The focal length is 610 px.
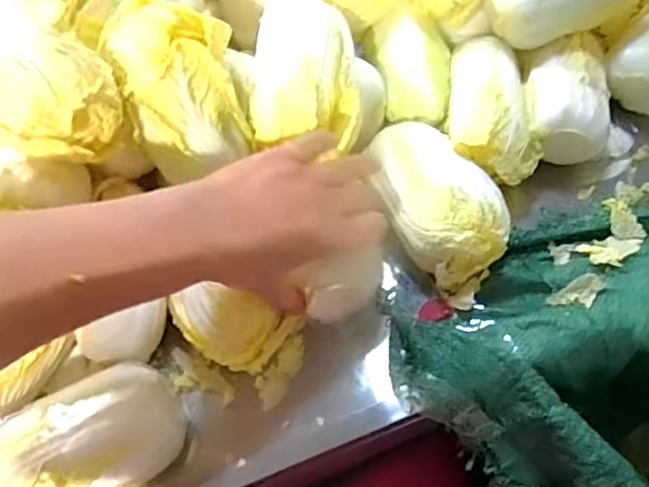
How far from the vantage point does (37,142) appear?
389 millimetres

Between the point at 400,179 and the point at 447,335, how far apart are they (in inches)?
4.80

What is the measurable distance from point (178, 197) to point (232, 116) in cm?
11.6

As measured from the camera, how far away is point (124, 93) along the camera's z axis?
0.410 m

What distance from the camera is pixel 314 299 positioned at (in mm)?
434

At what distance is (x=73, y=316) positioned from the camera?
1.022ft

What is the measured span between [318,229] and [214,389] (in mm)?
151

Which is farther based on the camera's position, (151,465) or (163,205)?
(151,465)

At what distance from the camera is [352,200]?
40.8 centimetres

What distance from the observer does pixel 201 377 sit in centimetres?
46.2

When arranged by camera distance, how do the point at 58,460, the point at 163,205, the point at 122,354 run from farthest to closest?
the point at 122,354 → the point at 58,460 → the point at 163,205

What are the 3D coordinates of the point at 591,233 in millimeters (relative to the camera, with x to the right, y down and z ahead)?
(215, -8, 471)

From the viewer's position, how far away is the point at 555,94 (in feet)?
1.595

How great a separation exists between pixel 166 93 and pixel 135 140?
0.049 m

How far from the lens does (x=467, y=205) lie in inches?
17.32

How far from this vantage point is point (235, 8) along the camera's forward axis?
530 millimetres

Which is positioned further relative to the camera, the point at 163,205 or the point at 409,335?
the point at 409,335

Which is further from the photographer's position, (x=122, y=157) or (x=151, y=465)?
(x=122, y=157)

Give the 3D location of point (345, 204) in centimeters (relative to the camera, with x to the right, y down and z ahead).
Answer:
(1.5, -2.4, 40.3)

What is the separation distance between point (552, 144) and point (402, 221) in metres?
0.144

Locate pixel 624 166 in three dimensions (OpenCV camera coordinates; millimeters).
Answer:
(263, -67, 515)

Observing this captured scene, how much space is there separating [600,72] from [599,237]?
141 mm

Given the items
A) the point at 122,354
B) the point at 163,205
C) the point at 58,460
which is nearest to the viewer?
the point at 163,205
